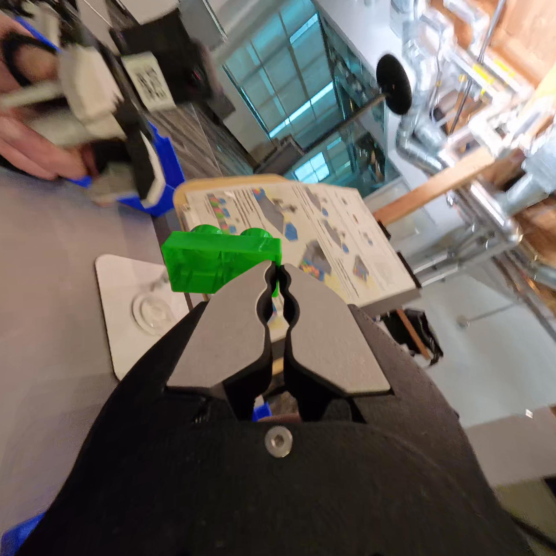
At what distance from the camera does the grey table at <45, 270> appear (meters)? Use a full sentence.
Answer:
The grey table at <45, 270> appears at a camera distance of 0.31 metres.
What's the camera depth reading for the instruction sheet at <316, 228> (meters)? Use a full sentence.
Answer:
The instruction sheet at <316, 228> is at a depth of 0.43 metres.
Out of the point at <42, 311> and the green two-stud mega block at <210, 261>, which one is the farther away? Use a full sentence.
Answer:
For the point at <42, 311> versus the green two-stud mega block at <210, 261>, the deeper object is the point at <42, 311>.
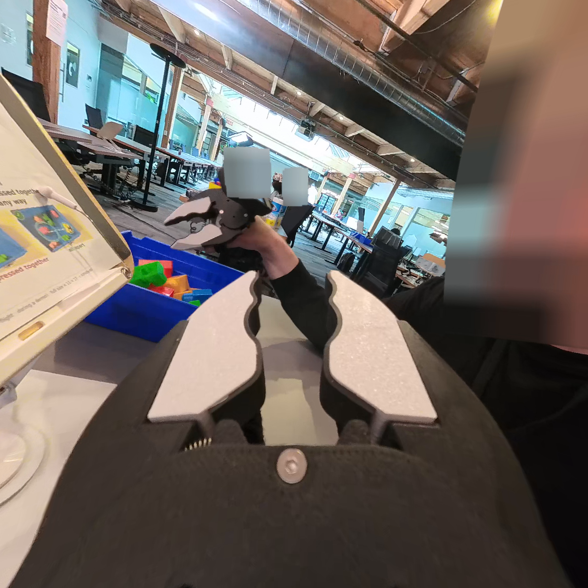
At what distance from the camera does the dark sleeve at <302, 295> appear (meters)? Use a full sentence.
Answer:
The dark sleeve at <302, 295> appears at a camera distance of 0.53 metres.
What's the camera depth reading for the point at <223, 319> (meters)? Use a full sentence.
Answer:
The point at <223, 319> is at a depth of 0.09 metres.
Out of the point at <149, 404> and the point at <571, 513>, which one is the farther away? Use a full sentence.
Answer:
For the point at <149, 404> versus the point at <571, 513>, the deeper object is the point at <571, 513>.
